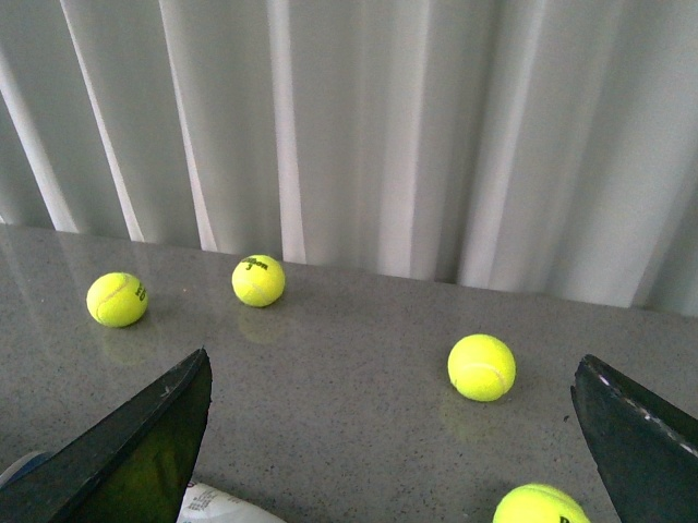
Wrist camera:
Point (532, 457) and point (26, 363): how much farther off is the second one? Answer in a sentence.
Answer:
The difference in camera distance, point (26, 363) minus point (532, 457), is 9.7 centimetres.
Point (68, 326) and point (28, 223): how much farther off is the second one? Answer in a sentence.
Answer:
The difference in camera distance, point (28, 223) minus point (68, 326), is 26.0 centimetres.
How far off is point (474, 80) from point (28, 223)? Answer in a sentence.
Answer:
The distance from point (28, 223) to point (474, 80) is 82.8 centimetres.
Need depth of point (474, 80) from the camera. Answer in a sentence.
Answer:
By my estimate, point (474, 80) is 53.7 centimetres from the camera.
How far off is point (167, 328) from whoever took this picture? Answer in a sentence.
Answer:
The camera is separated from point (167, 328) by 55.5 centimetres.
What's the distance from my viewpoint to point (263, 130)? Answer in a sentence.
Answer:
From where the picture was taken, point (263, 130) is about 63.2 centimetres away.
